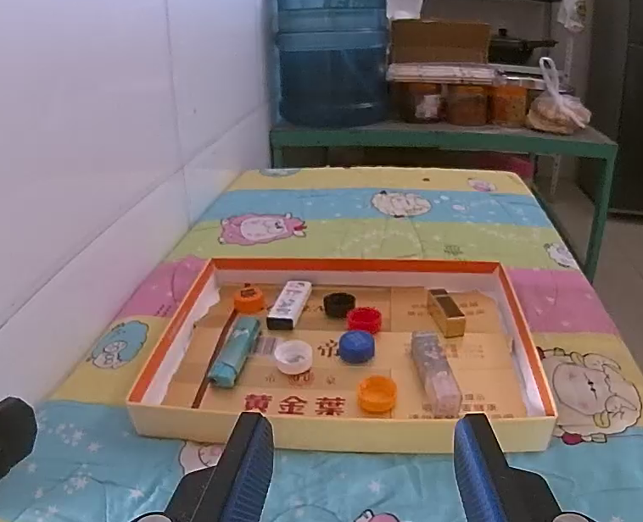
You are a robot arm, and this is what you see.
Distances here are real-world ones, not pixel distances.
The straight-line distance between the point at (522, 348) and the point at (377, 231) is 29.8 centimetres.
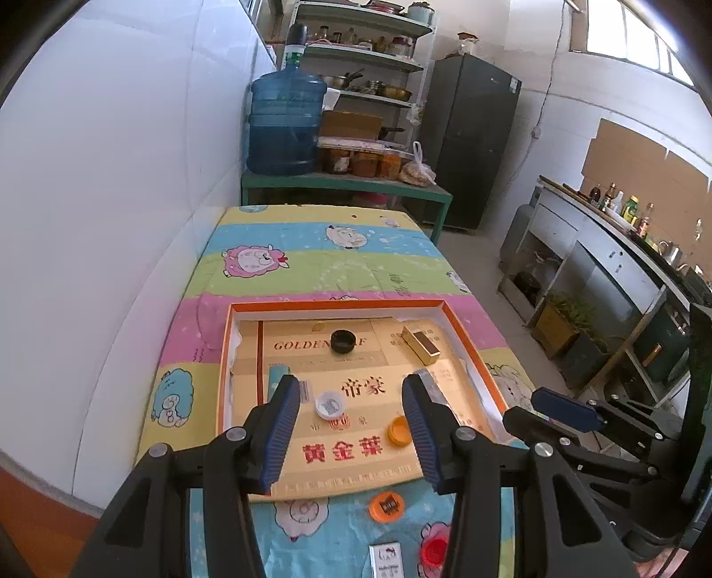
The straight-line distance between the point at (420, 87) and the point at (187, 279) is 207.6 centimetres.
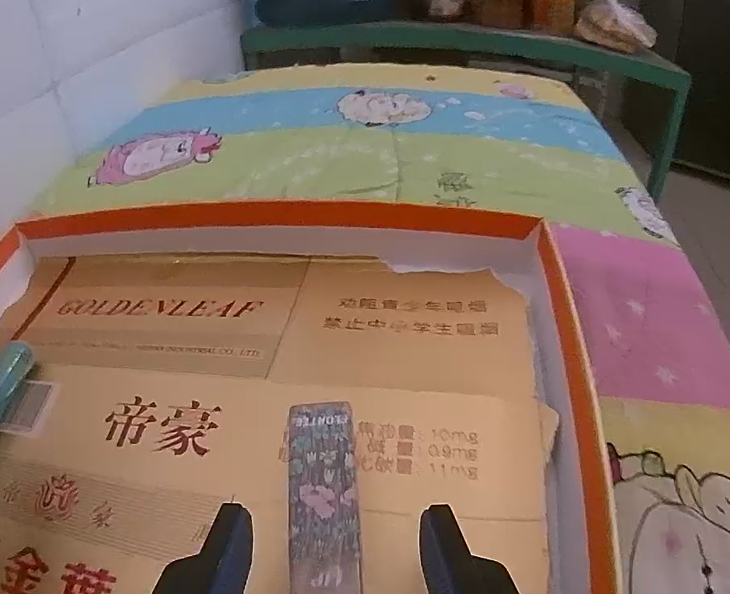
The straight-line distance between the point at (237, 23) and the point at (408, 178) is 67.3 centimetres.
